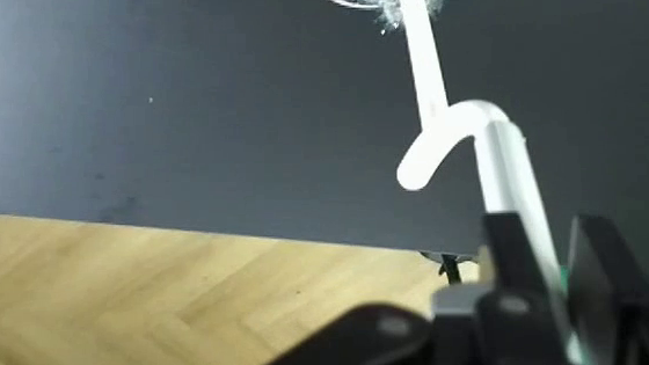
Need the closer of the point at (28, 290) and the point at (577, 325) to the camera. point at (577, 325)
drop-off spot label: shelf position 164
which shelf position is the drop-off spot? shelf position 164
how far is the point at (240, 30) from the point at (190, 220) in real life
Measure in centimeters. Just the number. 19
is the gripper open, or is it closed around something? closed around a white handle
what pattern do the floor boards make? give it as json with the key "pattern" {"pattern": "herringbone"}
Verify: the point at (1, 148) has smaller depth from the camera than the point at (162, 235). Yes.
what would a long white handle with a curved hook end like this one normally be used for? holding it or hanging it up
